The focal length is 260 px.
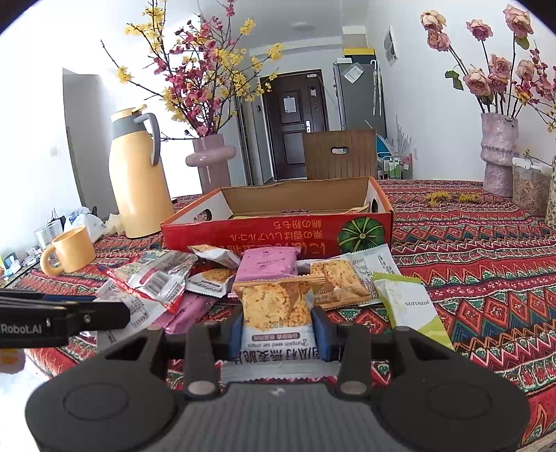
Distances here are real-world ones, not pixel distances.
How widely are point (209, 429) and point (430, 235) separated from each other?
0.42 meters

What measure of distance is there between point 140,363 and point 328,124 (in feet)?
16.58

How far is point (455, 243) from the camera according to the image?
0.33 metres

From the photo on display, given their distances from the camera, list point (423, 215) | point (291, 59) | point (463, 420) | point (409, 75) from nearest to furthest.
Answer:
1. point (463, 420)
2. point (423, 215)
3. point (409, 75)
4. point (291, 59)

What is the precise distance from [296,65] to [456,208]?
15.109ft

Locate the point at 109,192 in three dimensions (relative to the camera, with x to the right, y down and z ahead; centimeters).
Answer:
(-258.3, -88.8, 326.5)

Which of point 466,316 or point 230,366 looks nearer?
point 230,366

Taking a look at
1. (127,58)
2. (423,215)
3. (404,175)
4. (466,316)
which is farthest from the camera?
(127,58)

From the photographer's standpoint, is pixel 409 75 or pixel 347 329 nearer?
pixel 347 329

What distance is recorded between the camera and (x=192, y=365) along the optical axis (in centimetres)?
6.5

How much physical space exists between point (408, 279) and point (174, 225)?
1.028 ft

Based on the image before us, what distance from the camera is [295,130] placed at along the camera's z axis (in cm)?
459.3

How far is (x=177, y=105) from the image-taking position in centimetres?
53.3

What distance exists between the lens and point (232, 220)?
0.33 m

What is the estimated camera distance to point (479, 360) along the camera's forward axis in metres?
0.15

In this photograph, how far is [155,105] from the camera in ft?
8.76

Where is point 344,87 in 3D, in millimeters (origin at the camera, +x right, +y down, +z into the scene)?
(801, -1981, 2616)

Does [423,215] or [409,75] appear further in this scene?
[409,75]

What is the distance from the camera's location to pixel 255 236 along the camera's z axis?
0.33m

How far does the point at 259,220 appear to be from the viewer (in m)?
0.32

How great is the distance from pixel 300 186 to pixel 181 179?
9.574 ft

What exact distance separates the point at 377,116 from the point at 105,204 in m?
4.08

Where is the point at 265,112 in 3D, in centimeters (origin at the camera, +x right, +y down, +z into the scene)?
(-24.7, -264.9, 443.2)
